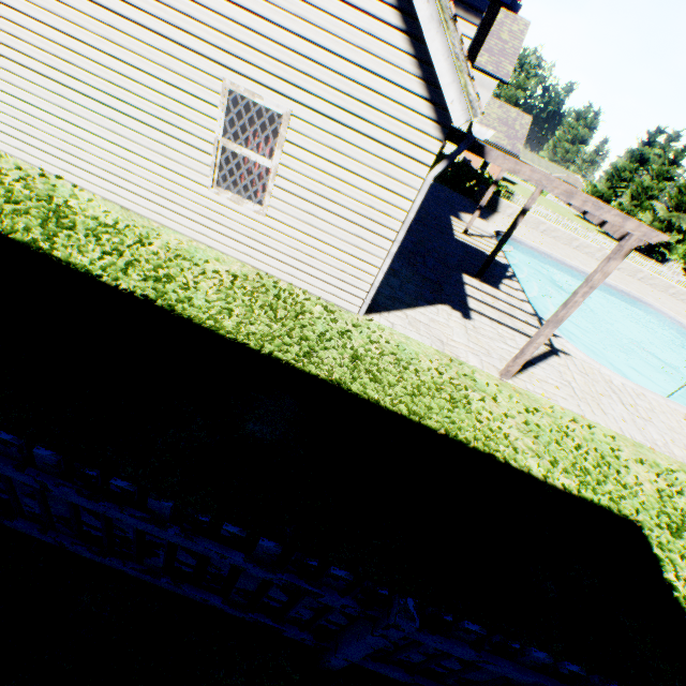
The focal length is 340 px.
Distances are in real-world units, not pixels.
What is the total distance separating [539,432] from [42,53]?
9.62 meters

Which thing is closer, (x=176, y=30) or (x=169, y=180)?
(x=176, y=30)

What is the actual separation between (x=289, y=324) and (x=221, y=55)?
3.74 m

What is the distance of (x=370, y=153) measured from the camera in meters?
4.90

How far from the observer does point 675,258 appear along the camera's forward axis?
47031 millimetres

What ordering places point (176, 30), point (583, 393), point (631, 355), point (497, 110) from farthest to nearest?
point (497, 110) → point (631, 355) → point (583, 393) → point (176, 30)

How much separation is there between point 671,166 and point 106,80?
5413 cm

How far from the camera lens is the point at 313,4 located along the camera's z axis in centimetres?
415

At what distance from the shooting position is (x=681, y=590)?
4.33m

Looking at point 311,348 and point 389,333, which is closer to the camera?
point 311,348

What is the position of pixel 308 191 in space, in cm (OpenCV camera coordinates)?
(-54, -237, 536)

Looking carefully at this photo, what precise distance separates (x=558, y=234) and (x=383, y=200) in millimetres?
23003

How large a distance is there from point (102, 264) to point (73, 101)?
9.35 feet

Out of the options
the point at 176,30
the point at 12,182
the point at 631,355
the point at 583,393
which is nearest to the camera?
the point at 176,30

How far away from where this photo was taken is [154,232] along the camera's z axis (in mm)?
5953

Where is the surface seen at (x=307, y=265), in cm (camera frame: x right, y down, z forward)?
(-63, -137, 605)

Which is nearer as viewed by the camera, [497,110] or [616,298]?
[616,298]

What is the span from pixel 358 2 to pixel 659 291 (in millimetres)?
29045

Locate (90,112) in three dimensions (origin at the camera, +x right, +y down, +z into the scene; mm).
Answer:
(-3953, -3617, 5371)

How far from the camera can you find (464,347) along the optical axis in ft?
23.1

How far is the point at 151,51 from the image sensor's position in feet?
15.6

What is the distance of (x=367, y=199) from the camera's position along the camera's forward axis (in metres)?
5.25

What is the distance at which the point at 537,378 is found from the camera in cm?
720
